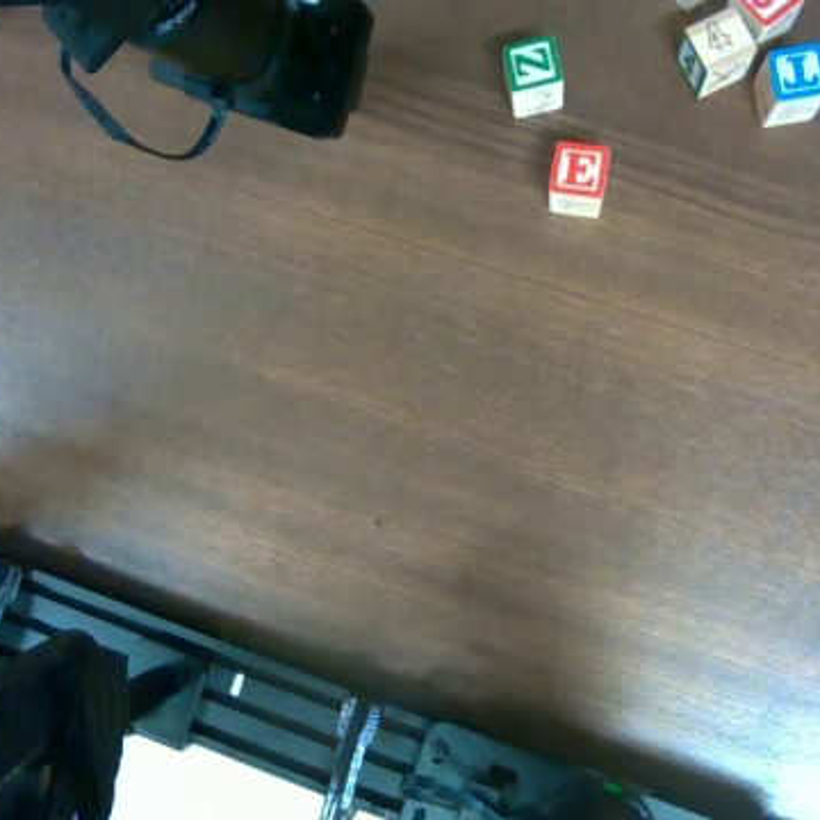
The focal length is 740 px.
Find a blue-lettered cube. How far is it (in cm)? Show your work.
Pixel: (791, 83)
Endpoints: (788, 48), (798, 120)
Size in pixels = √((798 - 788)² + (120 - 48)²) = 73 px
Actual size ≈ 3.9 cm
Distance from the camera = focal length · actual size / size in pixels = 740 · 3.9 / 73 = 39.5 cm
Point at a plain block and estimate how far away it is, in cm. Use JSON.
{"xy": [716, 53], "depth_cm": 41.2}
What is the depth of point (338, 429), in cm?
44.2
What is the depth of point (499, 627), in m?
0.42
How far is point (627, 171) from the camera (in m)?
0.44
